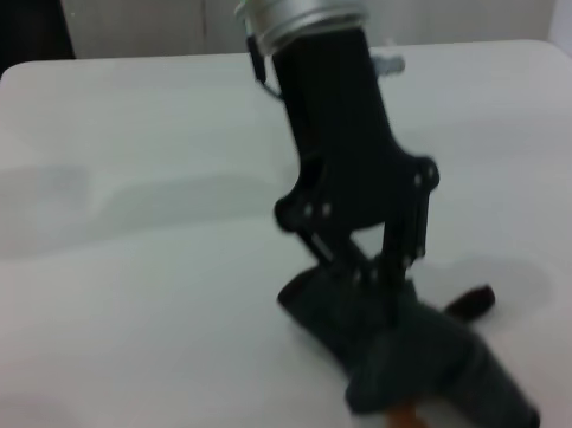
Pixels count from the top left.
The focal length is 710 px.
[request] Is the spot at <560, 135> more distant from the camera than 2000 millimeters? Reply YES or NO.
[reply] NO
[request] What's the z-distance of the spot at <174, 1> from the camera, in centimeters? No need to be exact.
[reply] 161 centimeters
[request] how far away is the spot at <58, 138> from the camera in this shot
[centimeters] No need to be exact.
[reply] 59 centimeters
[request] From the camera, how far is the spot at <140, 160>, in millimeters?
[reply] 568 millimeters
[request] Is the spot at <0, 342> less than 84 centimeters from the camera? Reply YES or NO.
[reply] YES
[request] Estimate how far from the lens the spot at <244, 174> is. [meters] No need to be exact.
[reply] 0.56 meters
